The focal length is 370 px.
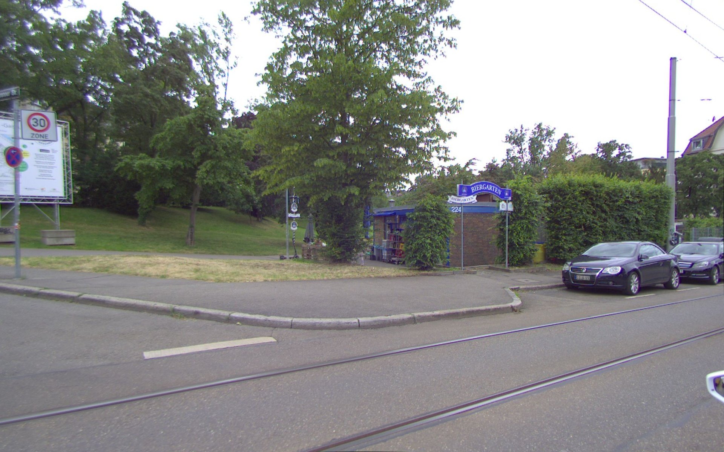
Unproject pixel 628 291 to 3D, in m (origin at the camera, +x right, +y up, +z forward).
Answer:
(6.97, -1.59, 9.81)

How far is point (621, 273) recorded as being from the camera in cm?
977

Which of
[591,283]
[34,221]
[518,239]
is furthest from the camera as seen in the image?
[34,221]

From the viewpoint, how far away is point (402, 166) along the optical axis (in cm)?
1118

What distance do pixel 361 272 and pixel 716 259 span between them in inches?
499

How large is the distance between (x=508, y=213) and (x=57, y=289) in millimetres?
13166

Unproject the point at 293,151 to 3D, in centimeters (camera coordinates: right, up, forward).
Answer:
(-219, 229, 1140)

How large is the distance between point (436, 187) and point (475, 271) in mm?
15882

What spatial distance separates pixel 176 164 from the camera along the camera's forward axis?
72.3 feet

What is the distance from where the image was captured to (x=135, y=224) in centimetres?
2509

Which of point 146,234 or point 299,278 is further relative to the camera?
point 146,234

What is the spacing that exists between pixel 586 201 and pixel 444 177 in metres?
13.3

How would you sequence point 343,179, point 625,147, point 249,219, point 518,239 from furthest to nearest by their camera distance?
point 625,147 > point 249,219 > point 518,239 > point 343,179

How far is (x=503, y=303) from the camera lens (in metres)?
7.28

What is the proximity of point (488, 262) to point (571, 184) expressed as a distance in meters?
4.60

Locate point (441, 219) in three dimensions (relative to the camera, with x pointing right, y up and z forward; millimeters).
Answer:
(2493, 285, 12041)

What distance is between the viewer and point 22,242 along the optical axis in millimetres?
15508

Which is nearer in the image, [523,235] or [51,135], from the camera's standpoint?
[51,135]

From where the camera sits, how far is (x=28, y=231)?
18.0 m

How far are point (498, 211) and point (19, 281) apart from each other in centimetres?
1354

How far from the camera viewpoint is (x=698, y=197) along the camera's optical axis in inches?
1908

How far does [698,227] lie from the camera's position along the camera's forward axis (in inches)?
1081
